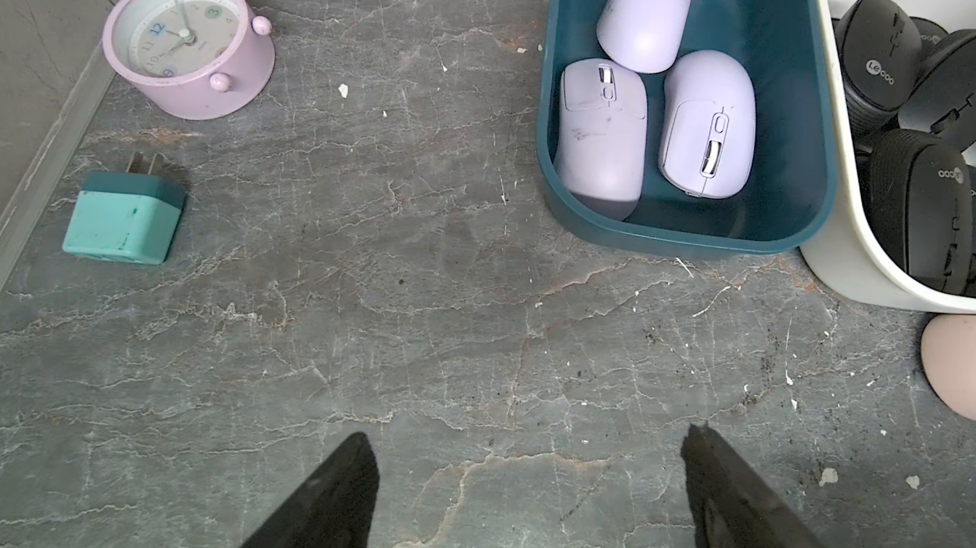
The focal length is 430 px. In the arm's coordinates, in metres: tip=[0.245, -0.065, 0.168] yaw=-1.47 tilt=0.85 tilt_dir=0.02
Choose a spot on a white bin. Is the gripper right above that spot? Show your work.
White bin: at (849, 253)
Going straight down, the gripper lands at: (505, 426)
Error right in the picture ~ 0.185 m
Error up in the picture ~ 0.083 m
Picture right, in the arm's axes = (cos(yaw), sin(yaw)) = (cos(-1.47), sin(-1.47)) = (0.101, -0.995)
Picture up, in the arm's axes = (-sin(yaw), cos(yaw)) = (0.995, 0.101)
Move = error right * picture right + error up * picture up = 0.185 * (0.101, -0.995) + 0.083 * (0.995, 0.101) = (0.101, -0.176) m
New position = tip + move = (0.245, -0.065) + (0.101, -0.176) = (0.346, -0.241) m
Length of the move = sqrt(0.101**2 + (-0.176)**2) = 0.203 m
Lined up (within 0.02 m)? 0.203 >= 0.02, so no
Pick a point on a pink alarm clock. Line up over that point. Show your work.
Pink alarm clock: at (185, 34)
Going straight down, the gripper lands at: (505, 426)
Error right in the picture ~ -0.209 m
Error up in the picture ~ 0.214 m
Picture right, in the arm's axes = (cos(yaw), sin(yaw)) = (cos(-1.47), sin(-1.47)) = (0.101, -0.995)
Picture up, in the arm's axes = (-sin(yaw), cos(yaw)) = (0.995, 0.101)
Move = error right * picture right + error up * picture up = -0.209 * (0.101, -0.995) + 0.214 * (0.995, 0.101) = (0.192, 0.230) m
New position = tip + move = (0.245, -0.065) + (0.192, 0.230) = (0.437, 0.165) m
Length of the move = sqrt(0.192**2 + 0.230**2) = 0.300 m
Lined up before moving (within 0.02 m)? 0.300 >= 0.02, so no
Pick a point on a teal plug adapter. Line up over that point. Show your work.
Teal plug adapter: at (121, 219)
Going straight down, the gripper lands at: (505, 426)
Error right in the picture ~ -0.215 m
Error up in the picture ~ 0.100 m
Picture right, in the arm's axes = (cos(yaw), sin(yaw)) = (cos(-1.47), sin(-1.47)) = (0.101, -0.995)
Picture up, in the arm's axes = (-sin(yaw), cos(yaw)) = (0.995, 0.101)
Move = error right * picture right + error up * picture up = -0.215 * (0.101, -0.995) + 0.100 * (0.995, 0.101) = (0.078, 0.224) m
New position = tip + move = (0.245, -0.065) + (0.078, 0.224) = (0.323, 0.159) m
Length of the move = sqrt(0.078**2 + 0.224**2) = 0.237 m
Lined up before moving (within 0.02 m)? 0.237 >= 0.02, so no
